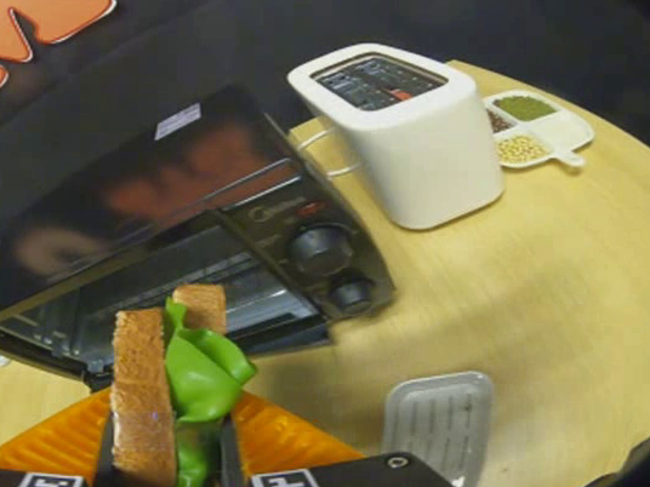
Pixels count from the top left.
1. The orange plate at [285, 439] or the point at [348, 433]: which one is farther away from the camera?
point at [348, 433]
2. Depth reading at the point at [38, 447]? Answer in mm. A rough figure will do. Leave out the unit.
65
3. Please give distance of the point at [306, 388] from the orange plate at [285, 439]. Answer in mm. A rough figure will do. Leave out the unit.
235
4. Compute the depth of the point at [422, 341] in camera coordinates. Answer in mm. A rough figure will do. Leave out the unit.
306
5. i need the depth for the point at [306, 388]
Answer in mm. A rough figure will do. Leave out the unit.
312
